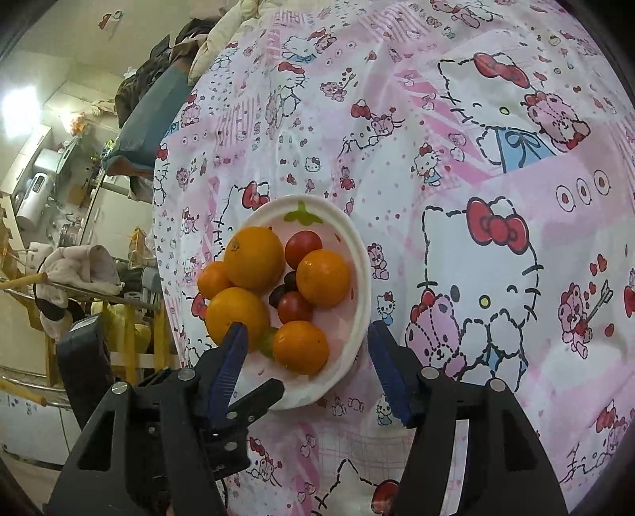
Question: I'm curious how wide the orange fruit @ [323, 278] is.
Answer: I'd say 4.2 cm.

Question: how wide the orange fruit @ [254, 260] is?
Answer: I'd say 5.9 cm.

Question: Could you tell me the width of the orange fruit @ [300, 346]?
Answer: I'd say 4.3 cm.

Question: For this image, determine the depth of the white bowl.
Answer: Around 18.3 cm.

